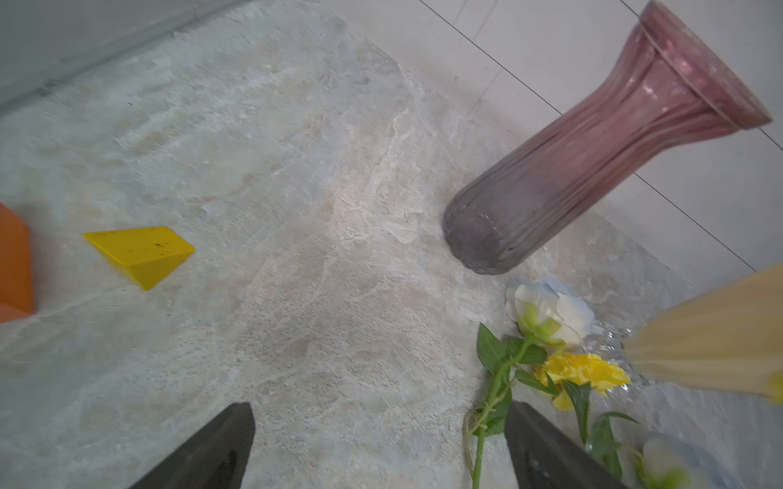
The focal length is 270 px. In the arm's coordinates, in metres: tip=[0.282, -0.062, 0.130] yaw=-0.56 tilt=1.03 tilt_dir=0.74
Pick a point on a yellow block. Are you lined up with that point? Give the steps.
Yellow block: pixel (145, 252)
Where the gripper would land if lowered straight down: (310, 414)
Offset right in the image ~ -0.119 m
Offset up in the image ~ 0.085 m
Image right, in the arm's axes = (cos(yaw), sin(yaw)) = (cos(-0.56), sin(-0.56)) = (0.847, -0.531)
Image up, in the arm's axes = (-sin(yaw), cos(yaw)) = (0.531, 0.847)
Move = offset right * image right + offset up * image up = -0.119 * (0.847, -0.531) + 0.085 * (0.531, 0.847) = (-0.056, 0.135) m
Goal = tip + move = (0.282, -0.062) + (-0.056, 0.135) = (0.226, 0.073) m
Distance to move = sqrt((-0.056)**2 + 0.135**2) = 0.146 m
Lined up (within 0.02 m)? 0.146 >= 0.02, so no
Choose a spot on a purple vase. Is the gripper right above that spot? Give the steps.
Purple vase: pixel (670, 99)
Where the gripper would land if lowered straight down: (310, 414)
Offset right in the image ~ 0.171 m
Offset up in the image ~ 0.165 m
Image right, in the arm's axes = (cos(yaw), sin(yaw)) = (cos(-0.56), sin(-0.56)) = (0.847, -0.531)
Image up, in the arm's axes = (-sin(yaw), cos(yaw)) = (0.531, 0.847)
Move = offset right * image right + offset up * image up = 0.171 * (0.847, -0.531) + 0.165 * (0.531, 0.847) = (0.232, 0.049) m
Goal = tip + move = (0.282, -0.062) + (0.232, 0.049) = (0.514, -0.013) m
Distance to move = sqrt(0.232**2 + 0.049**2) = 0.237 m
Lined up (within 0.02 m)? 0.237 >= 0.02, so no
